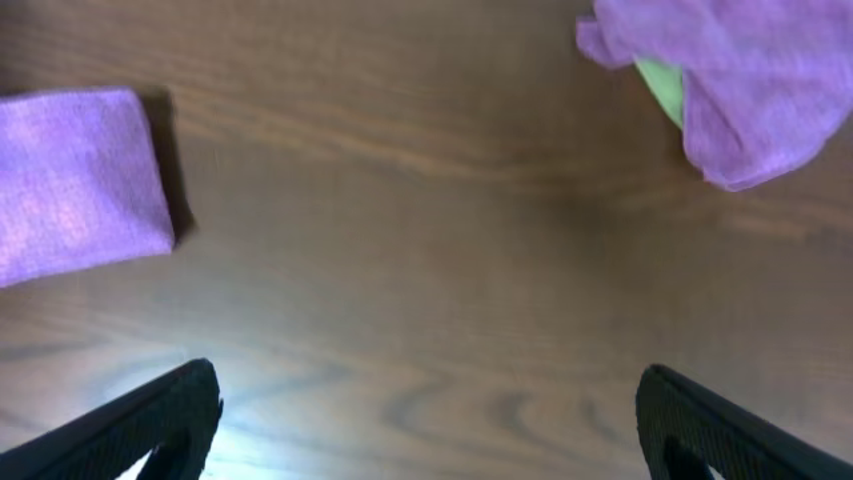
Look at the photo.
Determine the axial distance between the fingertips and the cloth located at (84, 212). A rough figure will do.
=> It's 22 centimetres.
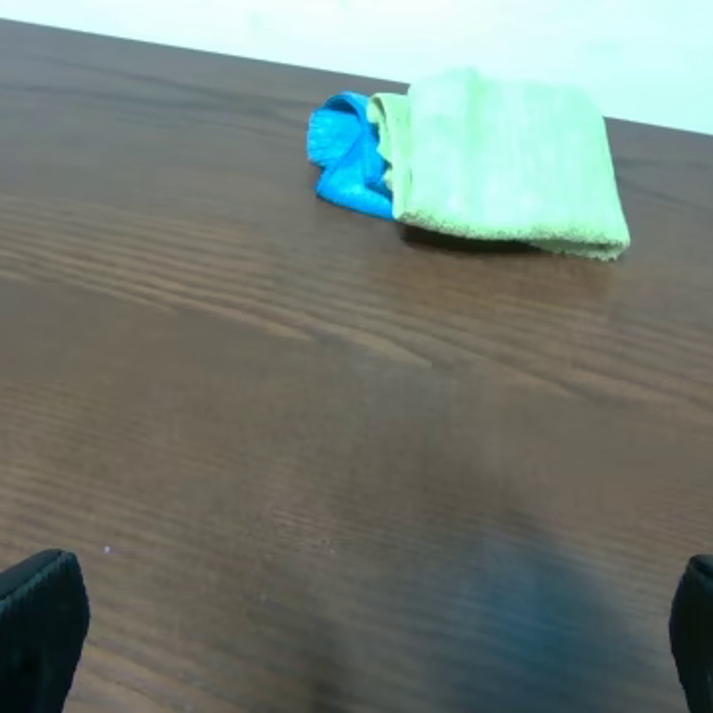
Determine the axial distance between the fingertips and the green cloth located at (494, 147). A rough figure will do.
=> It's 33 centimetres.
